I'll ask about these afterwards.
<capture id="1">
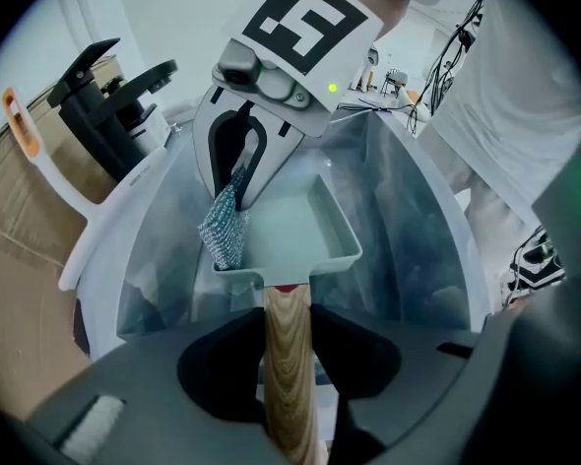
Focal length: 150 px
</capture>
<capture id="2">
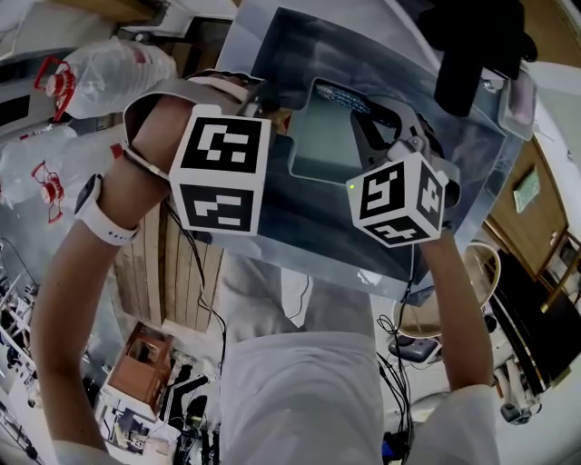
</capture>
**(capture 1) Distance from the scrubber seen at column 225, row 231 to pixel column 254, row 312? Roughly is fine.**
That's roughly 8 centimeters.

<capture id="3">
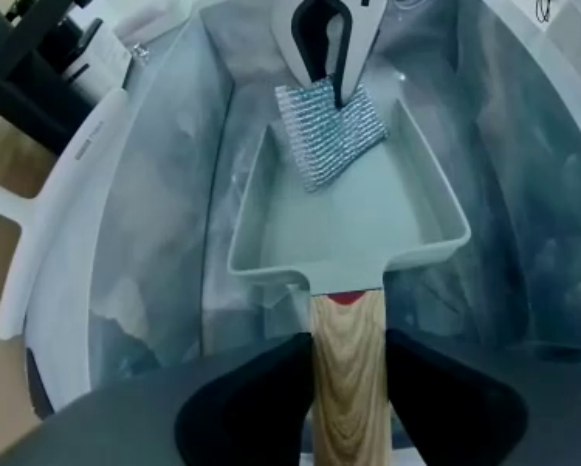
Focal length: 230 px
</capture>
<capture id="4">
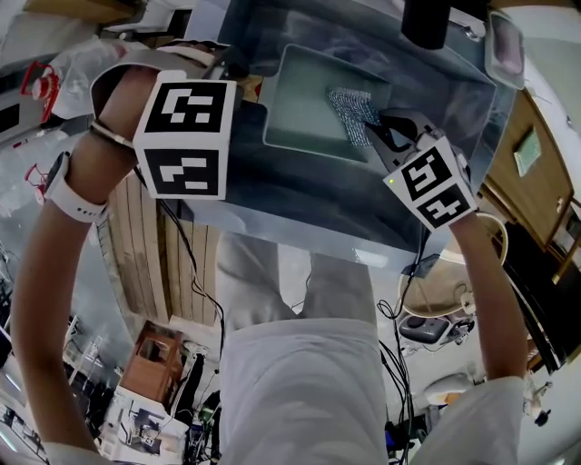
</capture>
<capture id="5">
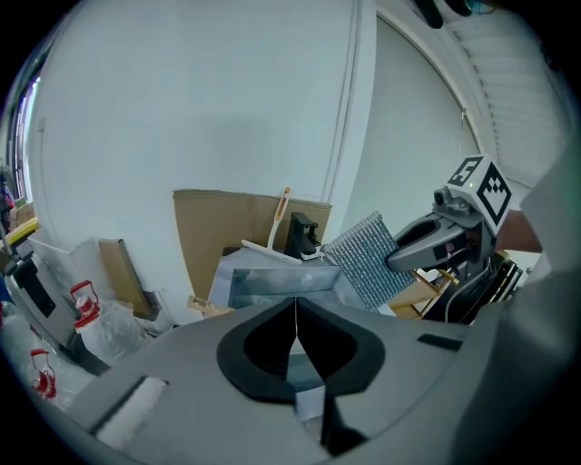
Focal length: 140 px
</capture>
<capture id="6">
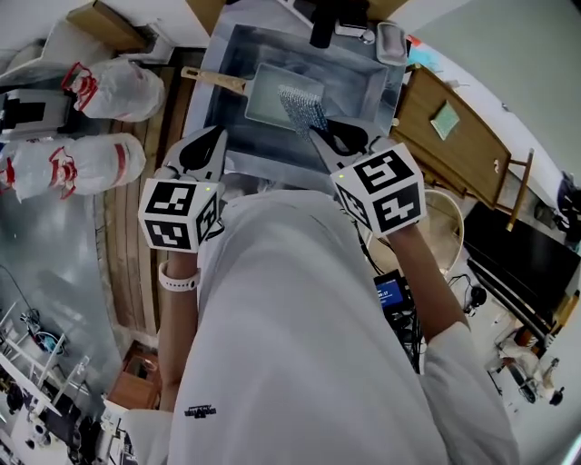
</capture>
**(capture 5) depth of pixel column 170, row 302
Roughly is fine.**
Somewhere near 62 centimeters.

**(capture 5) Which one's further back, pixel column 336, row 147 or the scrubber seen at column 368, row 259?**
Pixel column 336, row 147, it's more distant.

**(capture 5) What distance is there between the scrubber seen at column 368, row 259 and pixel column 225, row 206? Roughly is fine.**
Approximately 47 centimeters.

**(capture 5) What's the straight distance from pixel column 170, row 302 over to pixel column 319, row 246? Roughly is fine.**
Somewhere around 92 centimeters.

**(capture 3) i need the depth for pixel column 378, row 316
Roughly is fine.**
It's 11 centimeters away.

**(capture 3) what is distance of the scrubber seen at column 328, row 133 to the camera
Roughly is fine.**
19 centimeters from the camera.

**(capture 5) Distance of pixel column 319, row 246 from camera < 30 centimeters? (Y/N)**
N

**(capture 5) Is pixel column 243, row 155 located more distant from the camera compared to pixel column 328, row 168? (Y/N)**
N

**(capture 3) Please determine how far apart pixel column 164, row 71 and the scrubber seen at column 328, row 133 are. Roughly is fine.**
Around 18 centimeters, point to point.

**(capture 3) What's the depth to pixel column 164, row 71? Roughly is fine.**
Close to 20 centimeters.

